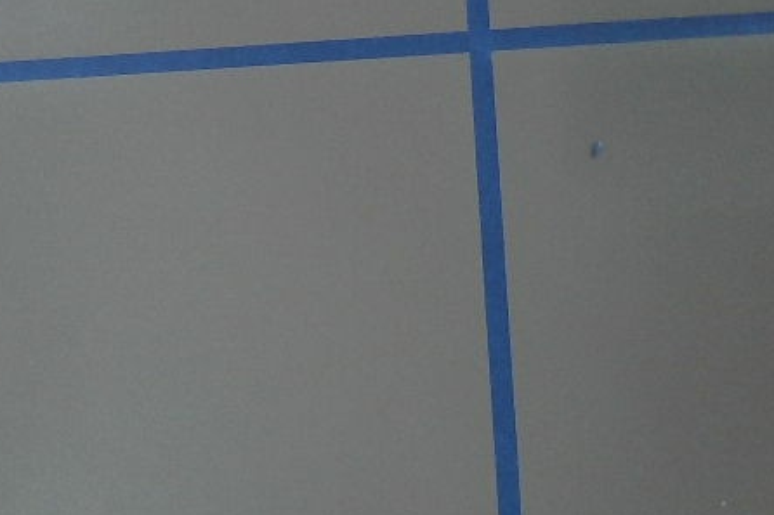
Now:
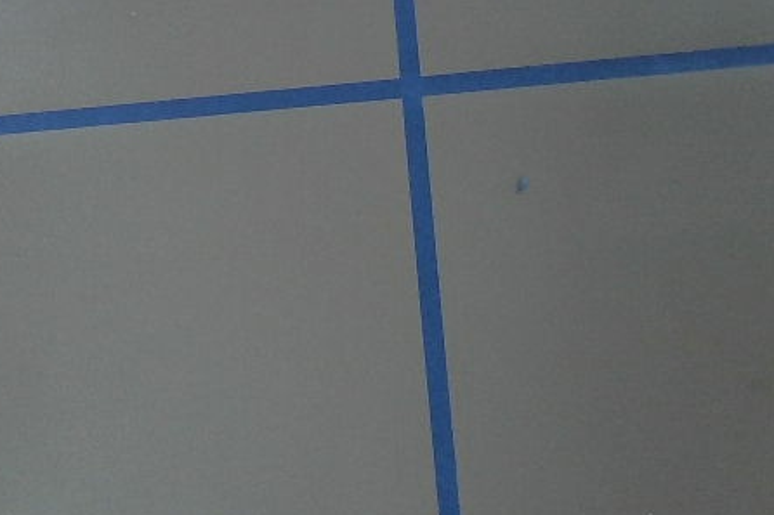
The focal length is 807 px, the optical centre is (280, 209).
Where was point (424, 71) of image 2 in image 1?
[494, 25]
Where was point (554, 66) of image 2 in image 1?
[636, 22]
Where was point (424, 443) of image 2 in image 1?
[484, 425]
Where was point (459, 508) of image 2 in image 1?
[520, 497]
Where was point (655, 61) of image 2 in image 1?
[745, 20]
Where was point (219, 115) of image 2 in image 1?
[270, 65]
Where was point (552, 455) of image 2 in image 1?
[623, 441]
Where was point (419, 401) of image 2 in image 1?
[480, 380]
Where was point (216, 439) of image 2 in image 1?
[258, 416]
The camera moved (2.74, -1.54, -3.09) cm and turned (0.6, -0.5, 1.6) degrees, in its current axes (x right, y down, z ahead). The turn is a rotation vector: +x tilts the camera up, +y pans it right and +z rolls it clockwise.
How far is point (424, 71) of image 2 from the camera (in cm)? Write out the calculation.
Same point in image 1: (494, 25)
Lens distortion: small
Without the rotation = (494, 25) rotated by (-0.6, 0.5, -1.6) degrees = (496, 27)
Disparity in x = 496 - 424 = 72 px
Pixels from centre = 496 - 280 = 216 px
Depth = (focal length · move right - pixels from centre · move ahead) / disparity = (807 · 2.74 - 216 · (-3.09)) / 72 = (2211.18 - (-667.44)) / 72 = 2878.62 / 72 = 40.0 cm
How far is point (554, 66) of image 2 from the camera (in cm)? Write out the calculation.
Same point in image 1: (636, 22)
Lens distortion: small
Without the rotation = (636, 22) rotated by (-0.6, 0.5, -1.6) degrees = (638, 20)
Disparity in x = 638 - 554 = 84 px
Pixels from centre = 638 - 280 = 358 px
Depth = (focal length · move right - pixels from centre · move ahead) / disparity = (807 · 2.74 - 358 · (-3.09)) / 84 = (2211.18 - (-1106.22)) / 84 = 3317.4 / 84 = 39.5 cm
